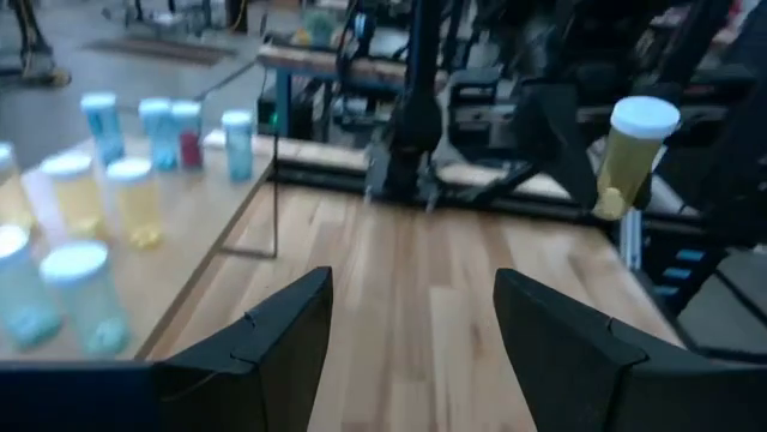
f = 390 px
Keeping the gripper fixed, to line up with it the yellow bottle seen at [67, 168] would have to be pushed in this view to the right.
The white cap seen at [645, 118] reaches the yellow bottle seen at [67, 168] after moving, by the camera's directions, 33.3 cm left, 1.6 cm down and 6.5 cm forward.
